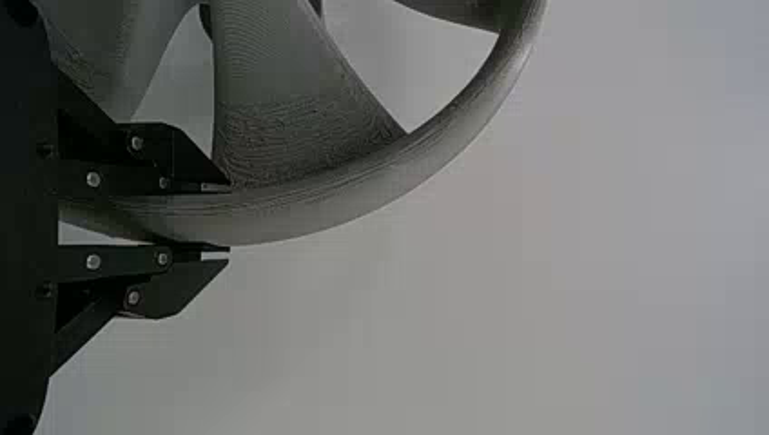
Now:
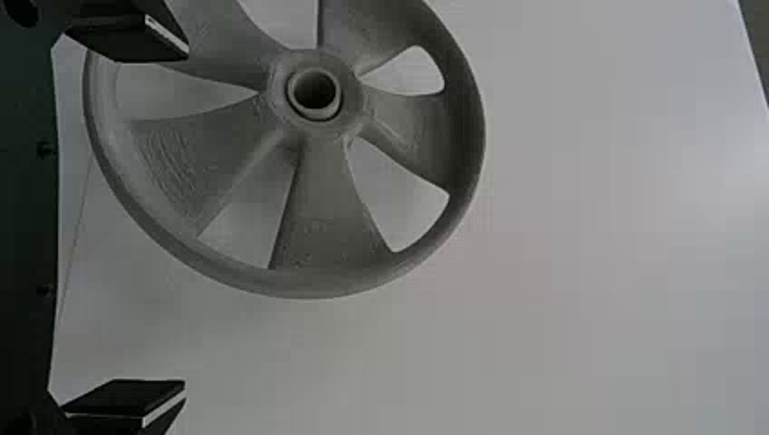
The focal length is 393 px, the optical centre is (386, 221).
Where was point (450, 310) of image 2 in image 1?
[456, 295]
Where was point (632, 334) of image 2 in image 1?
[733, 346]
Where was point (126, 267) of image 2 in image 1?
hidden
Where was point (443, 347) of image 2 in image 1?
[442, 344]
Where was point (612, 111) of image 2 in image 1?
[716, 24]
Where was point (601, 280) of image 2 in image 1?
[686, 263]
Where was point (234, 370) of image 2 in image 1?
[157, 355]
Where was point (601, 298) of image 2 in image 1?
[685, 290]
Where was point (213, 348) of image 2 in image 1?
[132, 325]
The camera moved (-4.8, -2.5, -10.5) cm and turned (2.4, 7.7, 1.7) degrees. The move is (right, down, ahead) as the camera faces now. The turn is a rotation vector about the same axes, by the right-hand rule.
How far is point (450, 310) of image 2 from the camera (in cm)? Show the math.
Same point in image 1: (456, 295)
Lens distortion: small
Without the rotation = (456, 295) rotated by (-2.4, -7.7, -1.7) degrees = (405, 310)
Parallax in x = 405 − 450 = -45 px
Pixels from centre = 405 − 386 = 19 px
Depth = (focal length × move right − pixels from centre × move ahead) ÷ parallax = (393 × (-4.8) − 19 × (-10.5)) ÷ (-45) = (-1886.4 − (-199.5)) ÷ (-45) = -1686.9 ÷ (-45) = 37.5 cm
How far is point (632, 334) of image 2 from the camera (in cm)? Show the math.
Same point in image 1: (733, 346)
Lens distortion: small
Without the rotation = (733, 346) rotated by (-2.4, -7.7, -1.7) degrees = (655, 342)
Parallax in x = 655 − 632 = 23 px
Pixels from centre = 655 − 386 = 269 px
Depth = (focal length × move right − pixels from centre × move ahead) ÷ parallax = (393 × (-4.8) − 269 × (-10.5)) ÷ 23 = (-1886.4 − (-2824.5)) ÷ 23 = 938.1 ÷ 23 = 40.8 cm
